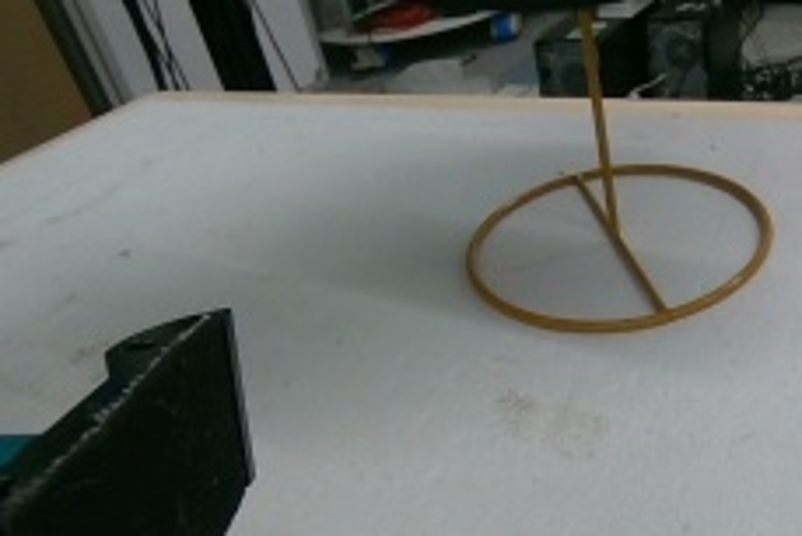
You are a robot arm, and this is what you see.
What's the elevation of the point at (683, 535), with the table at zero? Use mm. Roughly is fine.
0 millimetres
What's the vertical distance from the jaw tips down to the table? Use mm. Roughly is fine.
134 millimetres
